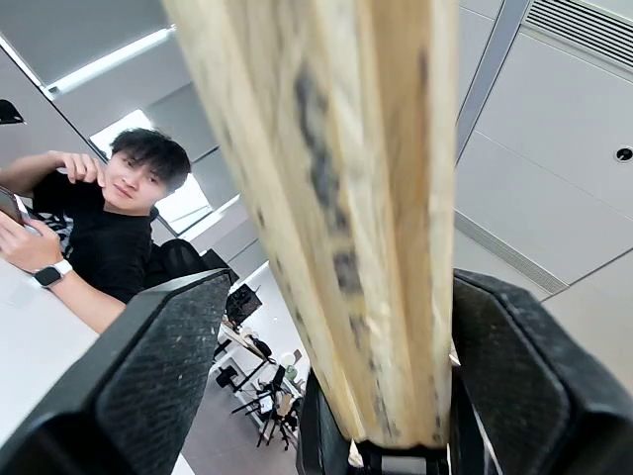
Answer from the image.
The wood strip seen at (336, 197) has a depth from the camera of 0.06m.
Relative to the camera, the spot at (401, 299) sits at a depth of 0.07m.
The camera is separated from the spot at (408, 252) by 0.07m.
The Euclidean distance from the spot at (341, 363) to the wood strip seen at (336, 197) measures 0.05m.
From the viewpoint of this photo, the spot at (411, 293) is 0.07m away.
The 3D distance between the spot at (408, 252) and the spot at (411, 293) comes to 0.01m.
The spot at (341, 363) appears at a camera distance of 0.08m.
